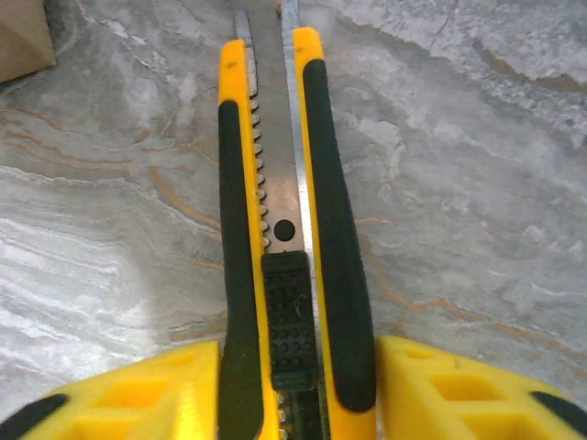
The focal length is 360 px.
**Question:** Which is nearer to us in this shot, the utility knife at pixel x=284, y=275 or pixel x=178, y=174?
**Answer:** the utility knife at pixel x=284, y=275

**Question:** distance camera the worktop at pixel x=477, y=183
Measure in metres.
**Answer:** about 0.101 m

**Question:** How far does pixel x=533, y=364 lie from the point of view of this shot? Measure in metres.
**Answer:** about 0.095 m

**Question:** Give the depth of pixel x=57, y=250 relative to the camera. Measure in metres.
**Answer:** about 0.108 m

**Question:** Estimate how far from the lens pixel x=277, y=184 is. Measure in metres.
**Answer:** about 0.098 m

